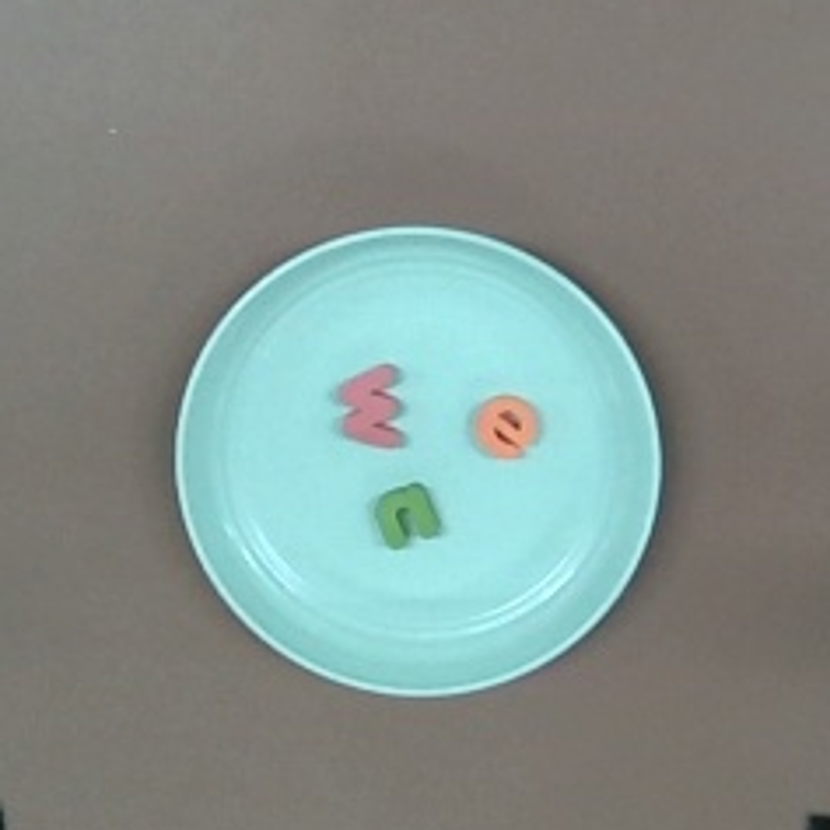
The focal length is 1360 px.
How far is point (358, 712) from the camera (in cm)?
60.5
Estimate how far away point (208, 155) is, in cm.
56.3
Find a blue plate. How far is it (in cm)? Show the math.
Position in the image: (446, 590)
Opposite edges: (250, 292), (587, 629)
Size in pixels = √((587 − 250)² + (629 − 292)²) = 477 px
Physical size ≈ 19.9 cm
Distance = focal length × physical size / size in pixels = 1360 × 19.9 / 477 = 56.7 cm
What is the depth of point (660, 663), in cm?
59.7
